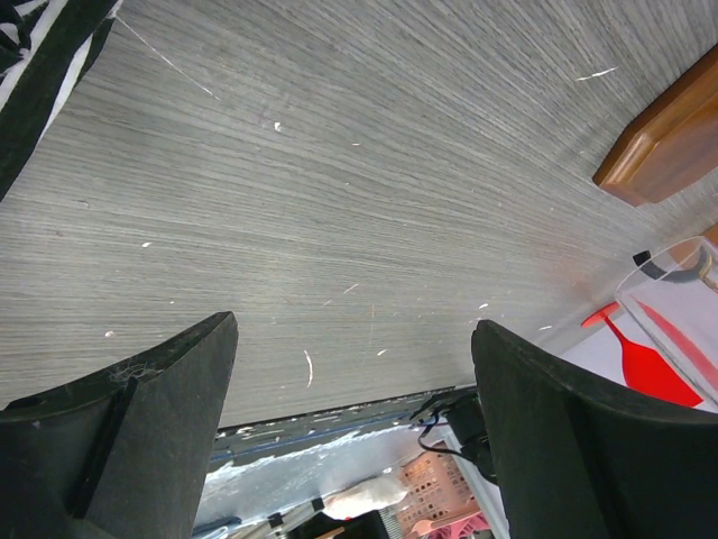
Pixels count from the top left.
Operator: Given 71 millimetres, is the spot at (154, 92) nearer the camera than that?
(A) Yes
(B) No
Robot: (B) No
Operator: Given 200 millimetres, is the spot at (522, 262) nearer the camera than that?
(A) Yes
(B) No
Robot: (B) No
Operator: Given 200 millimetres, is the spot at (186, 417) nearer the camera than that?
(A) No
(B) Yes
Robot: (B) Yes
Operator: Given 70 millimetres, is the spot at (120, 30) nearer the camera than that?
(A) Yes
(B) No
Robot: (B) No
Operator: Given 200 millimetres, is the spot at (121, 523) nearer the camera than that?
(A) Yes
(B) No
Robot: (A) Yes
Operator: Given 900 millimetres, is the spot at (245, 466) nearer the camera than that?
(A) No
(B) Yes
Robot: (B) Yes
